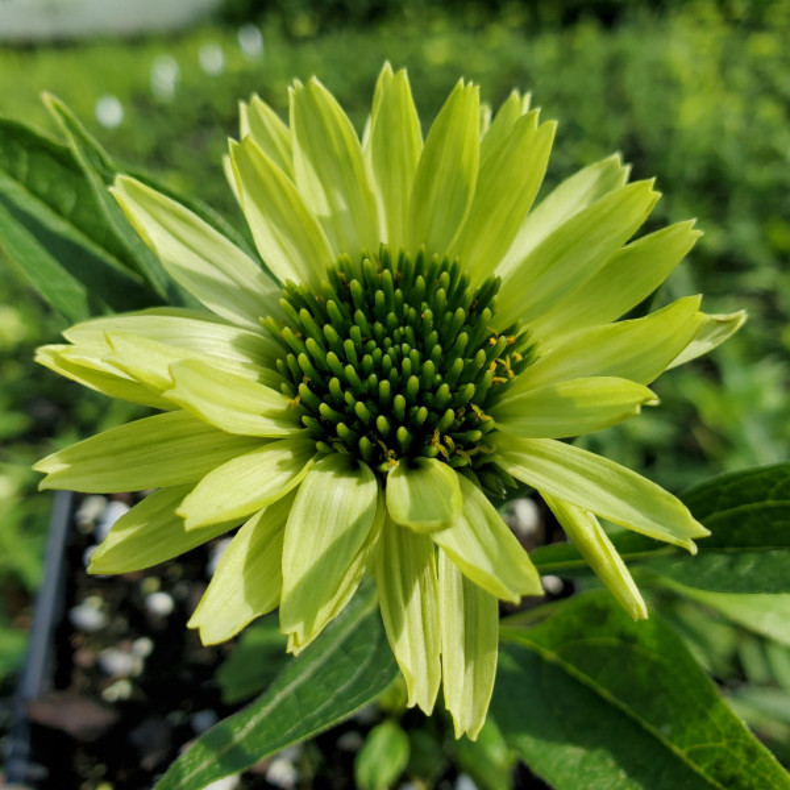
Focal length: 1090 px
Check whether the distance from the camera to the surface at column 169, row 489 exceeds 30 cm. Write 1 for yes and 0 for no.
0
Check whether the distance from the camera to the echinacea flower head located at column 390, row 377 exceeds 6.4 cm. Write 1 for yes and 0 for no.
1
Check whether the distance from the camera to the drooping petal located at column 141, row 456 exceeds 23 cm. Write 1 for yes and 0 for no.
0
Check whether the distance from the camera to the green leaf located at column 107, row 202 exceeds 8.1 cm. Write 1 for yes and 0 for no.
1
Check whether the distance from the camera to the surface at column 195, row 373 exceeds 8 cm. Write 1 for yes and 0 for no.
1
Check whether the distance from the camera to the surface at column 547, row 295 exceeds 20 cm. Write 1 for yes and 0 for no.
0
